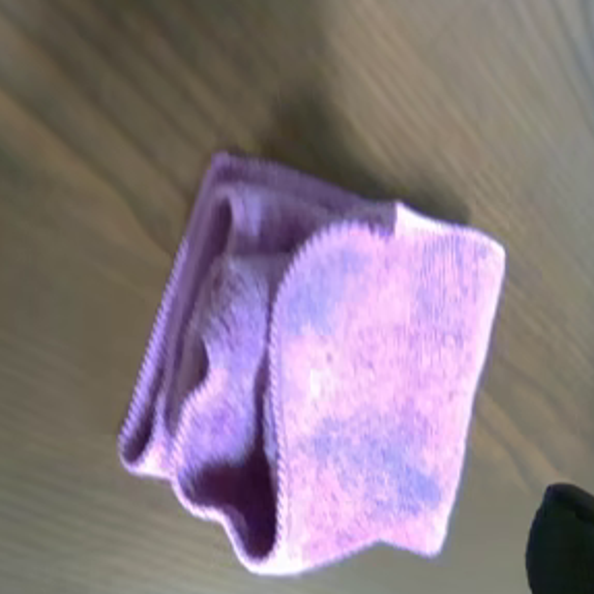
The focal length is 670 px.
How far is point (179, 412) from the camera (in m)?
0.20
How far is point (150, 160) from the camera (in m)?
0.22
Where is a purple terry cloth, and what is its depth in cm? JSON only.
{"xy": [301, 410], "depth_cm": 20.5}
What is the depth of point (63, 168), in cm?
20.3
